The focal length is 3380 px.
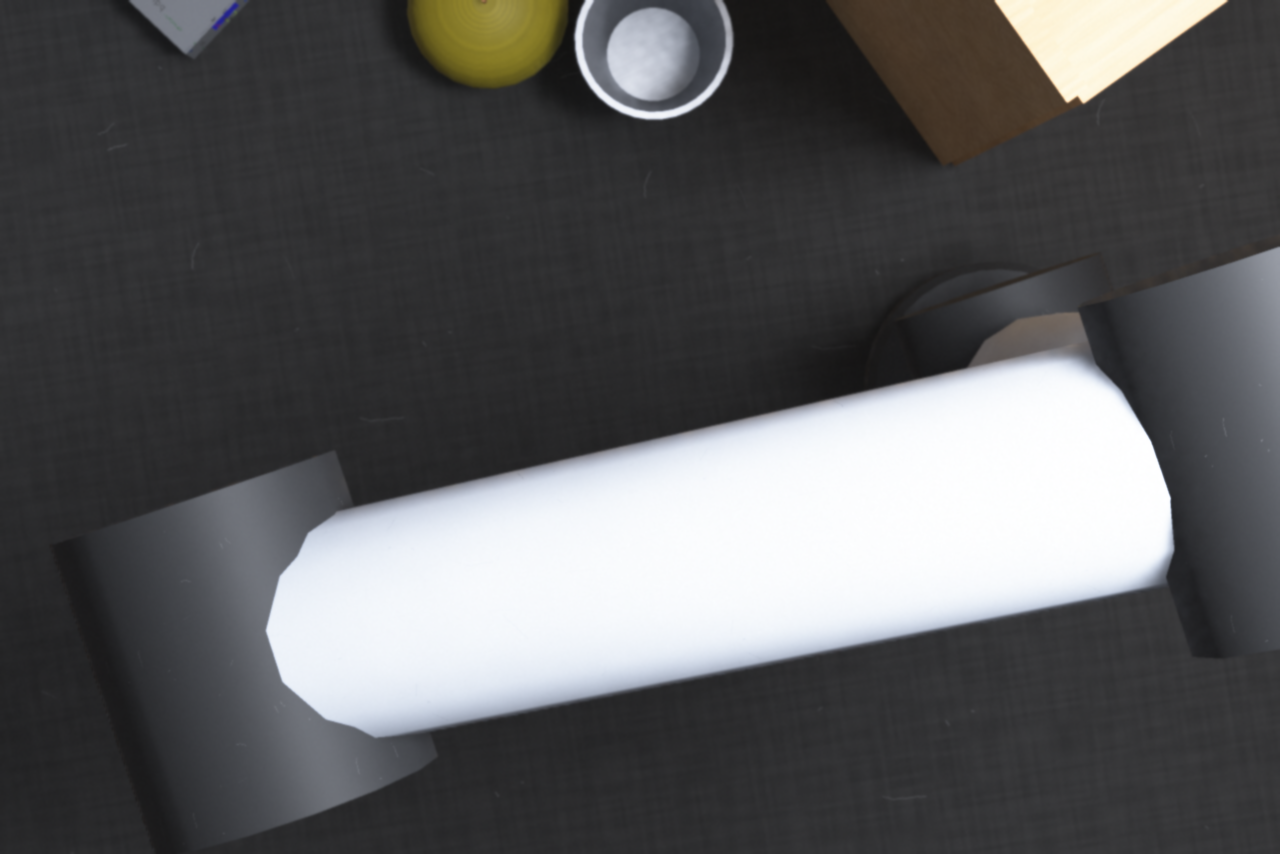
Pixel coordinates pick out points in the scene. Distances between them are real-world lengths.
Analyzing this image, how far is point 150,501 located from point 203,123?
19.2cm

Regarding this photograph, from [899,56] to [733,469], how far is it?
59.6 cm

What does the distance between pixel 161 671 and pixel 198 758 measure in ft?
0.10

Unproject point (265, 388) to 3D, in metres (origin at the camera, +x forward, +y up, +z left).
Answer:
(1.696, 0.019, 0.188)

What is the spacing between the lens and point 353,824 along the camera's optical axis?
1703 mm

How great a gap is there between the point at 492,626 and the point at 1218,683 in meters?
0.76

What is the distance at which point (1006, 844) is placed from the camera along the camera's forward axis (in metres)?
1.70

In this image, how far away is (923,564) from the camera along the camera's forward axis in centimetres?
97.6

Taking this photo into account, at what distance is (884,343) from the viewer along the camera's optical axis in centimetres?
166.0

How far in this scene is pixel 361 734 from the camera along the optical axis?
1066 mm

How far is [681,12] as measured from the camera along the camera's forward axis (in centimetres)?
167.6

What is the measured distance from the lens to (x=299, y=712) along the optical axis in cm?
105.7

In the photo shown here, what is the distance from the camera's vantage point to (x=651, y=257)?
66.67 inches

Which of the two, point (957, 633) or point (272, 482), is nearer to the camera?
point (272, 482)

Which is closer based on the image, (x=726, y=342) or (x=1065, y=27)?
(x=1065, y=27)

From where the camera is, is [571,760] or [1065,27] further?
[571,760]

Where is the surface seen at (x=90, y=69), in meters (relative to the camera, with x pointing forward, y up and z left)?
(1.691, 0.179, 0.275)

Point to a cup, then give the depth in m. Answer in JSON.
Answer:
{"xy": [654, 53], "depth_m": 1.686}
